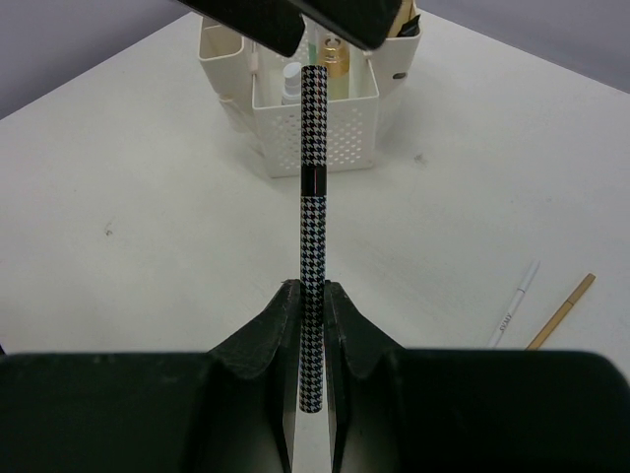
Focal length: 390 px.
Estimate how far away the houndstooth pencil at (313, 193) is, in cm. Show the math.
True size ≈ 12.7 cm
Opposite edges: (312, 412), (314, 66)
Size in the image = √((314 - 312)² + (412 - 66)²) = 346 px
Depth = focal length · true size / size in the image = 390 · 12.7 / 346 = 14.3 cm
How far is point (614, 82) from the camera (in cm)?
51.1
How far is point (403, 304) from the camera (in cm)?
35.4
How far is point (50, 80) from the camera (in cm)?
58.7
